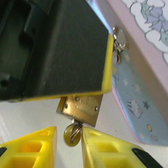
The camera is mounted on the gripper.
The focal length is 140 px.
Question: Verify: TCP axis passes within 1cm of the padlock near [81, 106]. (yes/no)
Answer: no

